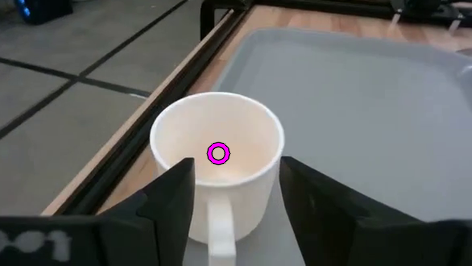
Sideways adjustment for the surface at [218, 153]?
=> left by 0.008 m
